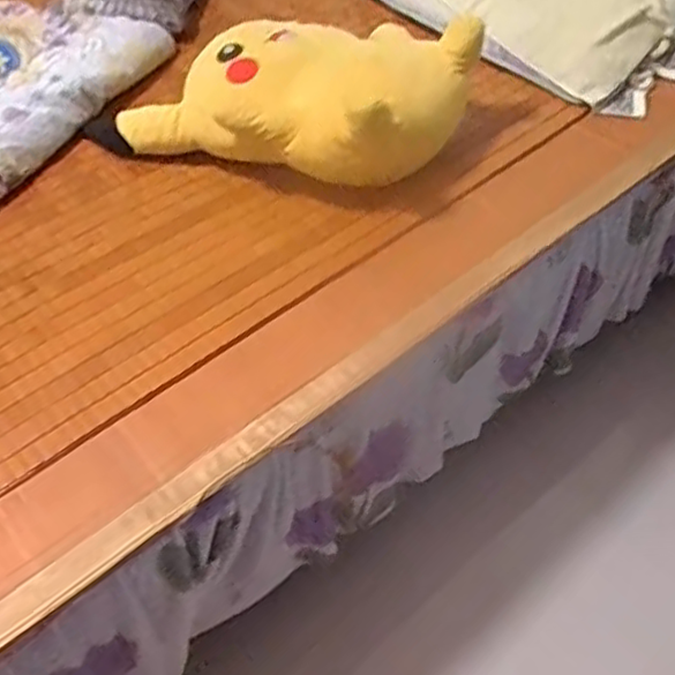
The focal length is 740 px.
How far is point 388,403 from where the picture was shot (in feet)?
3.357

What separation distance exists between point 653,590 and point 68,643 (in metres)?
1.257

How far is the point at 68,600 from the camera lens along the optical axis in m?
0.796

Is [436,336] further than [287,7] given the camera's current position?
No

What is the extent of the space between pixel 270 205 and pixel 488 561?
40.09 inches

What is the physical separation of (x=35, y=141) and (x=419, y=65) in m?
0.654

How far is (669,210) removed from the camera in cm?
129.7

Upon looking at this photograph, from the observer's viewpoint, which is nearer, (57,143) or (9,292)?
(9,292)

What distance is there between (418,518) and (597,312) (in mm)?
720

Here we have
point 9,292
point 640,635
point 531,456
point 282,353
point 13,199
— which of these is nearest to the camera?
point 282,353

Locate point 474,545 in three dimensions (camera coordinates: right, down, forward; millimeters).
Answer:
(327, 494, 1755)

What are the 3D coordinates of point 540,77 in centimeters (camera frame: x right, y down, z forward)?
(37.7, -48.1, 135.7)

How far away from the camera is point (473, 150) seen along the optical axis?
48.69 inches

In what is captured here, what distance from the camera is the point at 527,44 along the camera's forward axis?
4.470 feet

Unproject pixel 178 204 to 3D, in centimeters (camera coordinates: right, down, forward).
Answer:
(-26.2, -21.9, 123.0)

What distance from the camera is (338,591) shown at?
69.49 inches

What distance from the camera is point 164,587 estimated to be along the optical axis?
3.021 feet

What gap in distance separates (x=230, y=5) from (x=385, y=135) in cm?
76.6

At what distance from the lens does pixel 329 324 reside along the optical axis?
1.023 meters

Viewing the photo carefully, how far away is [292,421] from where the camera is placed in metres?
0.924

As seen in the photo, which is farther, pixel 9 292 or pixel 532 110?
pixel 532 110

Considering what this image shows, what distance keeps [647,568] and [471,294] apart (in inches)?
37.11

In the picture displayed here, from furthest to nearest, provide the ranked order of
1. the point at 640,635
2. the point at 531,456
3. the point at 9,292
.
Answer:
the point at 531,456 → the point at 640,635 → the point at 9,292
